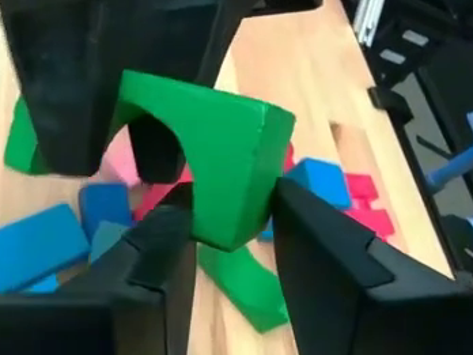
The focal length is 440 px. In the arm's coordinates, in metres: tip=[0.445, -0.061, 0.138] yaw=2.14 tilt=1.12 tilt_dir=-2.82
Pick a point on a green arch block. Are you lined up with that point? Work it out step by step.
Green arch block: at (220, 148)
Where the gripper would land if lowered vertically: (230, 209)
Gap right in the picture ≈ -0.016 m
Gap up in the picture ≈ -0.004 m
Picture right, in the arm's axes = (cos(yaw), sin(yaw)) = (cos(2.14), sin(2.14)) = (-0.539, 0.842)
Picture up, in the arm's axes = (-sin(yaw), cos(yaw)) = (-0.842, -0.539)
Move = gap right · picture right + gap up · picture up = -0.016 · (-0.539, 0.842) + (-0.004) · (-0.842, -0.539) = (0.012, -0.011) m
Goal = tip + move = (0.445, -0.061) + (0.012, -0.011) = (0.457, -0.072) m
Distance to move = √(0.012² + (-0.011)²) = 0.016 m
Lined up (within 0.02 m)? 0.016 < 0.02, so yes
